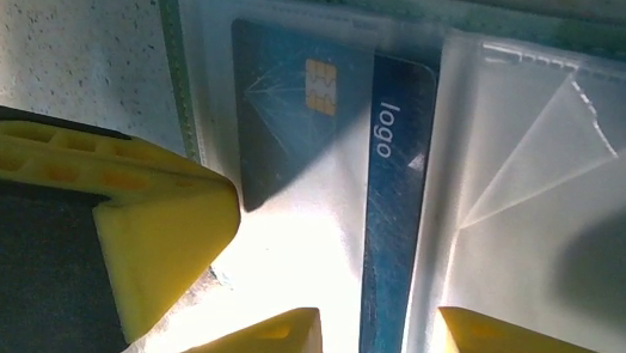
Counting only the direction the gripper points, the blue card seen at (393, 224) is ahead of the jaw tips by 20 millimetres.
